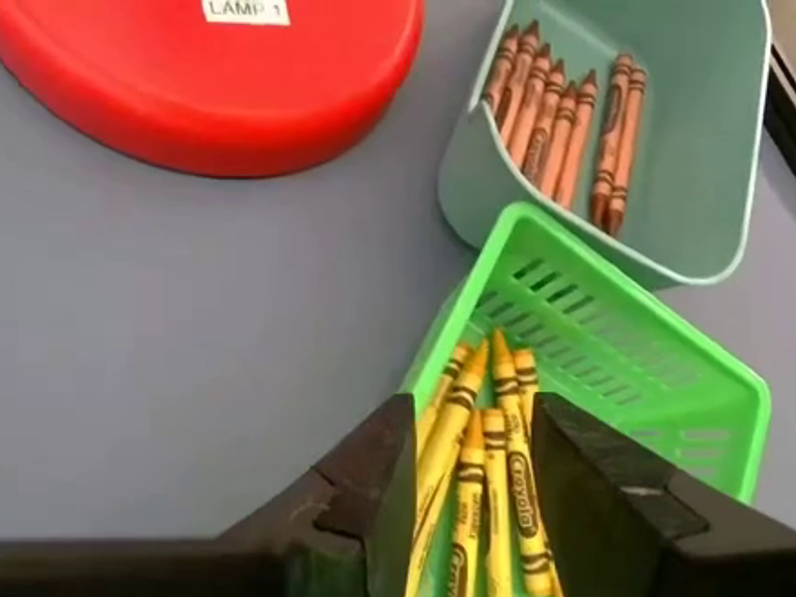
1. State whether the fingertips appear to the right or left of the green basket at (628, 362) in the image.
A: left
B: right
A
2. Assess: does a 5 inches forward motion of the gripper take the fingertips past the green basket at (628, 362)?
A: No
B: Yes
B
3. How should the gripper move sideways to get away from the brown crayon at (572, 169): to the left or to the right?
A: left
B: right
A
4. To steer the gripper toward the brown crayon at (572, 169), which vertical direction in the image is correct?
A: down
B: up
B
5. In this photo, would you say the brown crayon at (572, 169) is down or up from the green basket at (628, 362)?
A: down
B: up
B
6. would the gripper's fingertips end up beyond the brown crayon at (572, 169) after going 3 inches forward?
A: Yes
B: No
B
